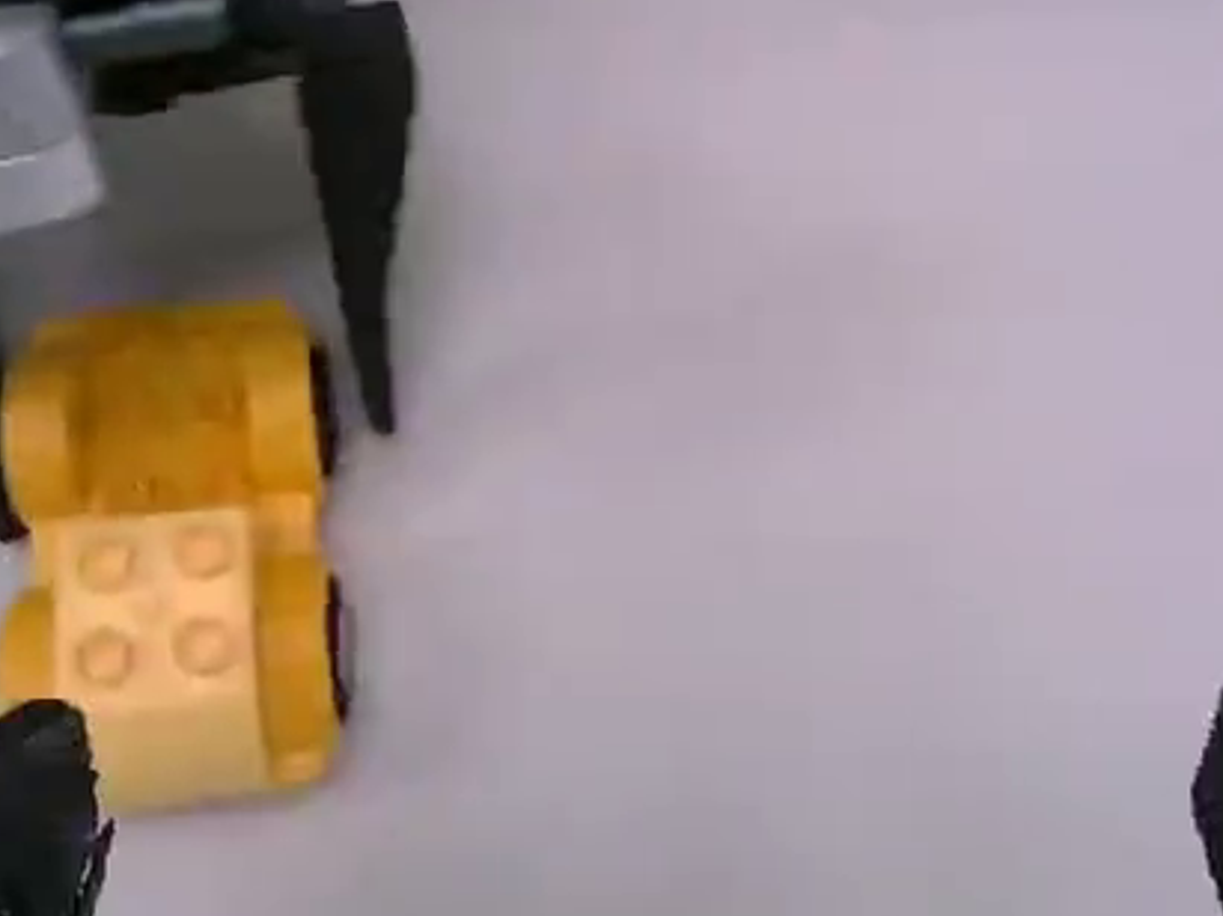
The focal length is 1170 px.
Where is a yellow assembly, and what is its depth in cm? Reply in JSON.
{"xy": [177, 614], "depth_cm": 19.3}
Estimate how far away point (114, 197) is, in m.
0.26
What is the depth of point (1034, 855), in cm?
23.8
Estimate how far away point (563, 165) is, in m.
0.28
